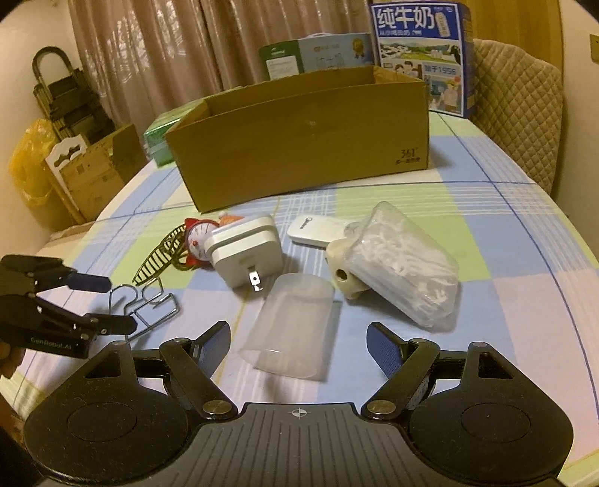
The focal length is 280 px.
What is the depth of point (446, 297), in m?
0.178
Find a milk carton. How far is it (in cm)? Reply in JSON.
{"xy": [419, 53], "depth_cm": 46.2}
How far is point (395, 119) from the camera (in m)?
0.307
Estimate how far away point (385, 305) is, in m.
0.216
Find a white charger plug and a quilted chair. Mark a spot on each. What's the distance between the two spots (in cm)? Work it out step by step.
White charger plug: at (245, 255), depth ≈ 22.3 cm
Quilted chair: at (517, 112), depth ≈ 52.2 cm
Gap across the image ≈ 76.8 cm
Depth gap = 52.2 − 22.3 = 29.9 cm
Distance = √(gap across the image² + depth gap²) = √(76.8² + 29.9²) = 82.4 cm
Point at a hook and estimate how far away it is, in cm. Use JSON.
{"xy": [148, 297], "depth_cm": 27.7}
